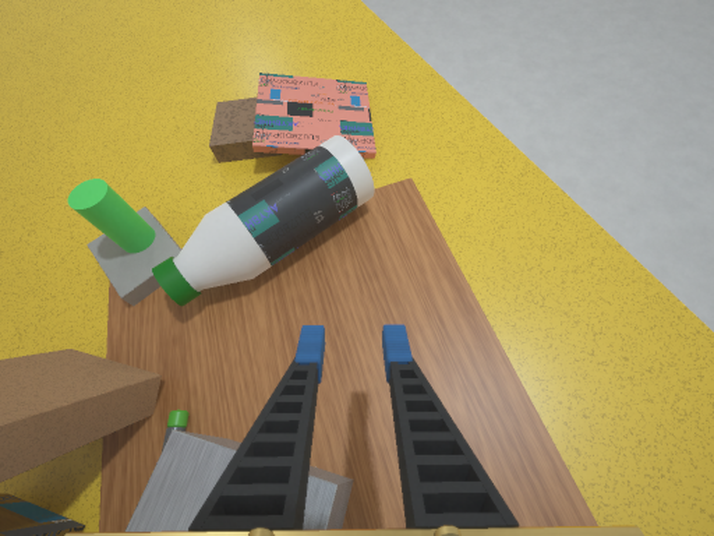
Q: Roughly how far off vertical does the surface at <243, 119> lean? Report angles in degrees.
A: 90°.
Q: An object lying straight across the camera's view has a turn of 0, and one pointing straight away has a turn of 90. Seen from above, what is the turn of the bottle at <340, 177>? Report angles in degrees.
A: 38°.
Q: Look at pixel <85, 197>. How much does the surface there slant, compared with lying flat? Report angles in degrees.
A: 0°.
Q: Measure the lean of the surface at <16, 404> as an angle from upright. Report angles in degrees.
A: 26°.
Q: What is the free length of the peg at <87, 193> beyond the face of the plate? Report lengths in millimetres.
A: 50 mm.
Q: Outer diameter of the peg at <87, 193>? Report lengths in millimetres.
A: 24 mm.
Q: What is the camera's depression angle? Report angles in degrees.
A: 61°.
